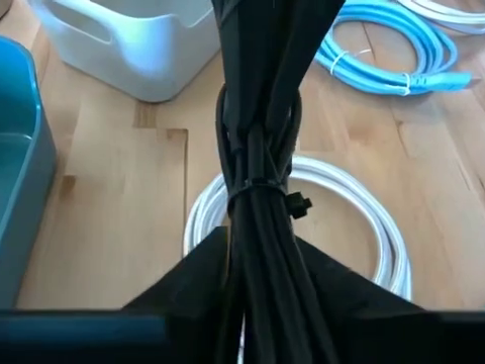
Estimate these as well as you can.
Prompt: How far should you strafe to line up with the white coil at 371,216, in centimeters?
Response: Right: 9.0 cm.

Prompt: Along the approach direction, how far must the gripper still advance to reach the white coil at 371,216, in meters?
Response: 0.102 m.

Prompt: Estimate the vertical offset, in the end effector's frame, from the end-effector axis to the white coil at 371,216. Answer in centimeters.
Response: Down: 3.9 cm.

